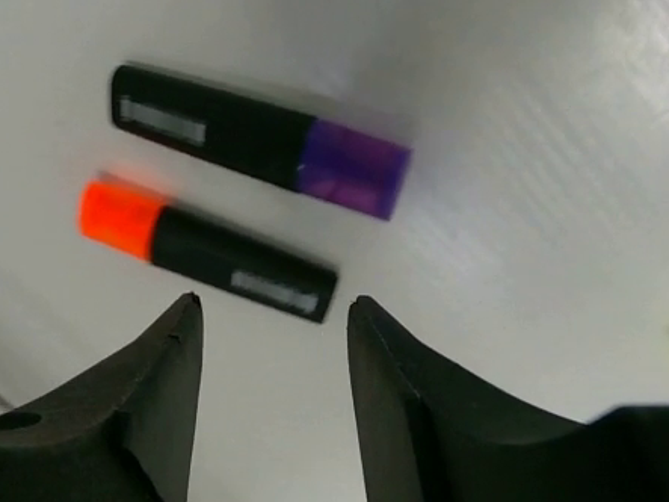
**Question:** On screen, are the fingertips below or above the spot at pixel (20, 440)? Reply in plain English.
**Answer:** In the photo, the fingertips are above the spot at pixel (20, 440).

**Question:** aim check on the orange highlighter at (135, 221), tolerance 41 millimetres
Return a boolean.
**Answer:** False

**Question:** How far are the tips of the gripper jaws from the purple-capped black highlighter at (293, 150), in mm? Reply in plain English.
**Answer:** The purple-capped black highlighter at (293, 150) sits 59 millimetres from the gripper's fingertips.

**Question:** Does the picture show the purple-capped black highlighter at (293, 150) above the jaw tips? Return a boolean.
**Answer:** True.

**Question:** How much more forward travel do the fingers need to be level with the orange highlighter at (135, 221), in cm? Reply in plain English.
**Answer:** The forward offset of the orange highlighter at (135, 221) from the gripper's fingertips along the approach axis is 6.9 centimetres.

